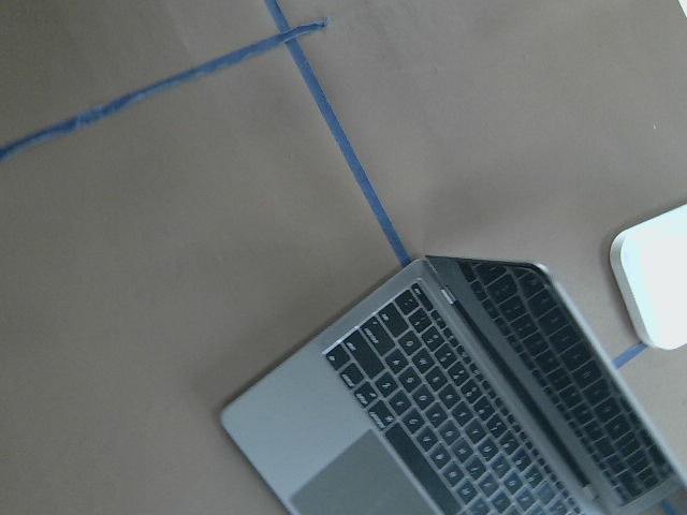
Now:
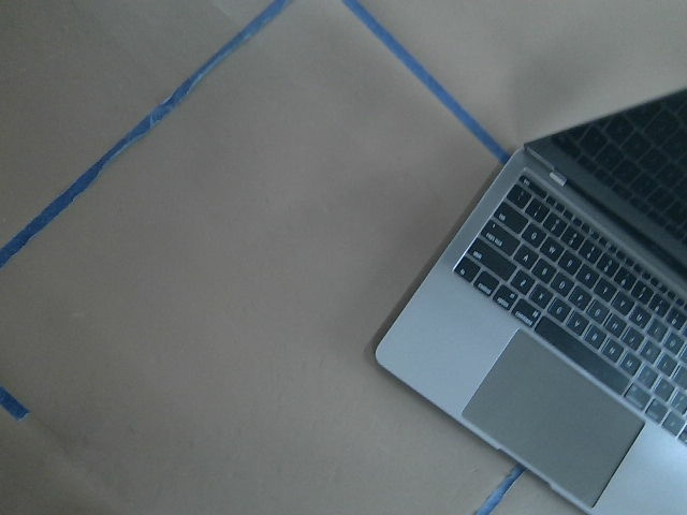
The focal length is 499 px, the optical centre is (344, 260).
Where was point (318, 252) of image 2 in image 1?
[198, 297]
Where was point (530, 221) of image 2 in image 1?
[410, 329]
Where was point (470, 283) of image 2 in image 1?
[336, 371]
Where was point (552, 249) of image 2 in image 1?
[423, 361]
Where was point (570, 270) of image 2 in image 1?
[434, 386]
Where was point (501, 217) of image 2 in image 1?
[385, 317]
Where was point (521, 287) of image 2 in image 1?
[383, 388]
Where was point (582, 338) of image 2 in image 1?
[427, 454]
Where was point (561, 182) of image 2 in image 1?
[450, 301]
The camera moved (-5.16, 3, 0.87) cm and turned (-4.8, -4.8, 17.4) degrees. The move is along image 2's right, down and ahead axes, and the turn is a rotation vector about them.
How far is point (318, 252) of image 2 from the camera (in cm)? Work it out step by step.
In image 1: (198, 297)
Lens distortion: small
Without the rotation = (198, 297) rotated by (4.8, 4.8, -17.4) degrees = (253, 290)
Disparity in x = 253 - 318 = -65 px
Pixels from centre = 253 - 344 = -91 px
Depth = (focal length * move right - pixels from centre * move ahead) / disparity = (499 * (-5.16) - (-91) * 0.87) / (-65) = (-2574.84 - (-79.17)) / (-65) = -2495.67 / (-65) = 38.4 cm
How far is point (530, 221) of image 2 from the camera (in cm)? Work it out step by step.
In image 1: (410, 329)
Lens distortion: small
Without the rotation = (410, 329) rotated by (4.8, 4.8, -17.4) degrees = (464, 259)
Disparity in x = 464 - 530 = -66 px
Pixels from centre = 464 - 344 = 120 px
Depth = (focal length * move right - pixels from centre * move ahead) / disparity = (499 * (-5.16) - 120 * 0.87) / (-66) = (-2574.84 - 104.4) / (-66) = -2679.24 / (-66) = 40.6 cm
